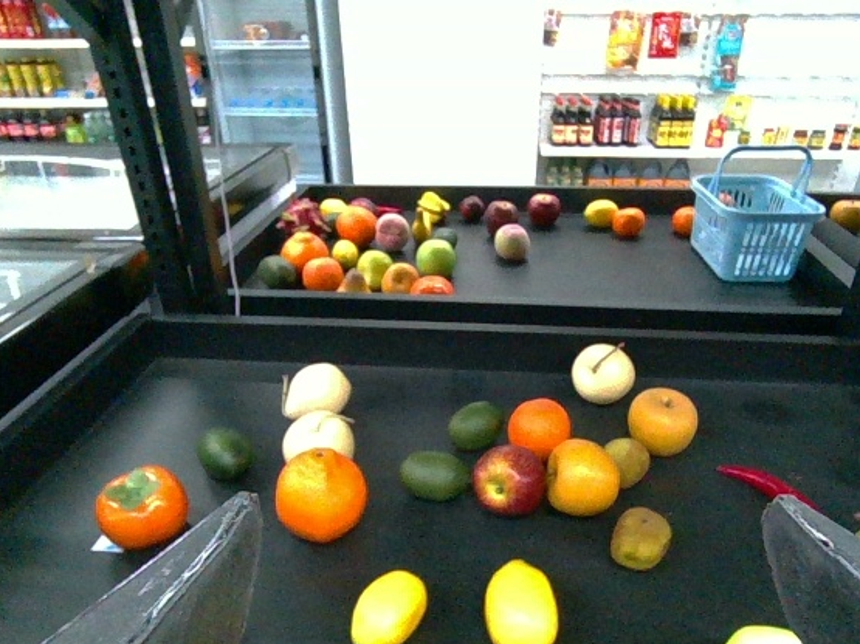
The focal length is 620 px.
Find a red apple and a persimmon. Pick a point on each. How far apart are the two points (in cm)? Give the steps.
Red apple: at (507, 477), depth ≈ 66.9 cm
Persimmon: at (141, 506), depth ≈ 62.8 cm
Offset in the image plane ≈ 37.8 cm
Depth offset = 66.9 − 62.8 = 4.1 cm
Total distance = √(offset in the image plane² + depth offset²) = √(37.8² + 4.1²) = 38.0 cm
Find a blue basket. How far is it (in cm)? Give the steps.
Pixel: (758, 226)
Opposite edges: (694, 215), (825, 215)
Span in the image = 825 − 694 = 131 px
Real span ≈ 27.3 cm
Distance = focal length × real span / span in the image = 620 × 27.3 / 131 = 129.2 cm
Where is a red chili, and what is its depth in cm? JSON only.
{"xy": [763, 482], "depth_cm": 72.6}
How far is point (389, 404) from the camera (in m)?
0.892
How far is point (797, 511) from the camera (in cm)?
9.2
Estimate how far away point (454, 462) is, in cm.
71.8
